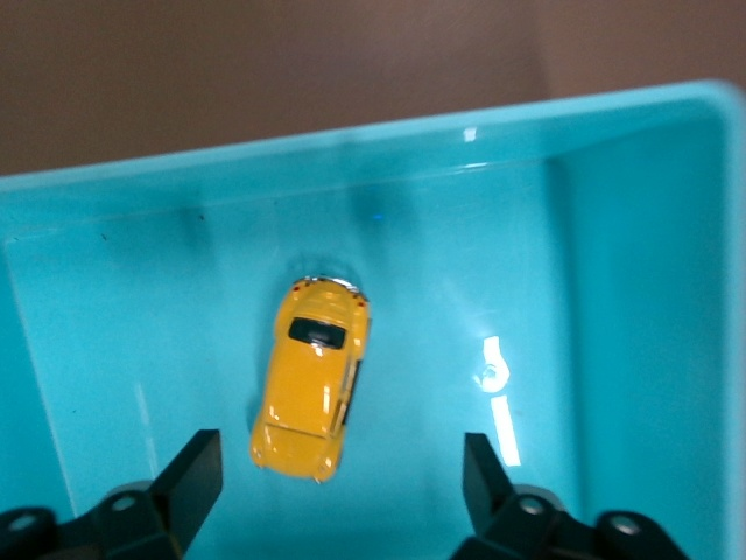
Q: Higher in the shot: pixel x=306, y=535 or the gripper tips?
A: the gripper tips
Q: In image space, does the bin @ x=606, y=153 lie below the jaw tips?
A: no
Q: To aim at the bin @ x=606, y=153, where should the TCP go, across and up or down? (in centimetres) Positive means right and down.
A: 10.5, -10.9
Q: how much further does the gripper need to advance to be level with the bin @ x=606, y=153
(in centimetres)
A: 3.0
